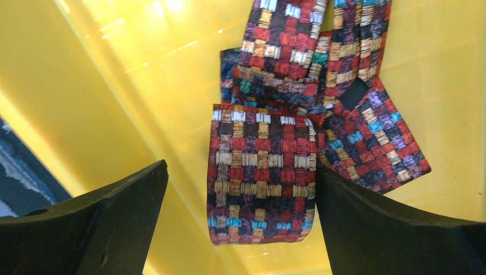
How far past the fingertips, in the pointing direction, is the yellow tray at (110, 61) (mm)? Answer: About 59 mm.
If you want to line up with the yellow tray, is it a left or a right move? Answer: Left.
